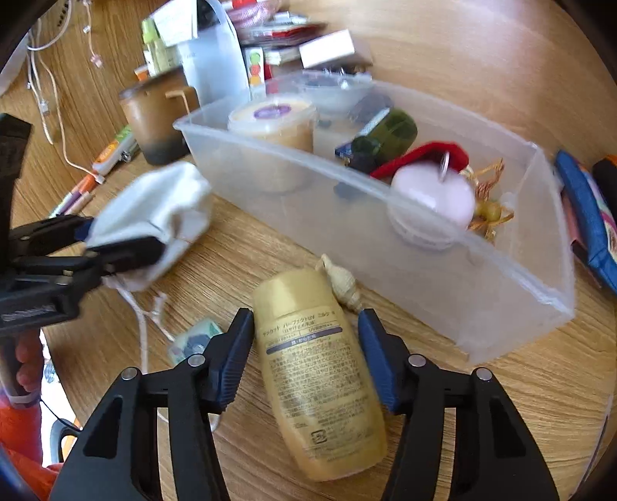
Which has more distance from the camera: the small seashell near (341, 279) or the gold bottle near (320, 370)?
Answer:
small seashell
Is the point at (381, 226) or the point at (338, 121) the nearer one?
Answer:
point at (381, 226)
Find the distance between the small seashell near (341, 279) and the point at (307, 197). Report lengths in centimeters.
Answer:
4.8
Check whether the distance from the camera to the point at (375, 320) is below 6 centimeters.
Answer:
Nope
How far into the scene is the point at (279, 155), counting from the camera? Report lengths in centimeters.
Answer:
9.7
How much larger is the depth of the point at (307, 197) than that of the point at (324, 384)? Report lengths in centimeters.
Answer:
2.4
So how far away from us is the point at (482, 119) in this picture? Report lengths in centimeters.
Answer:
13.0
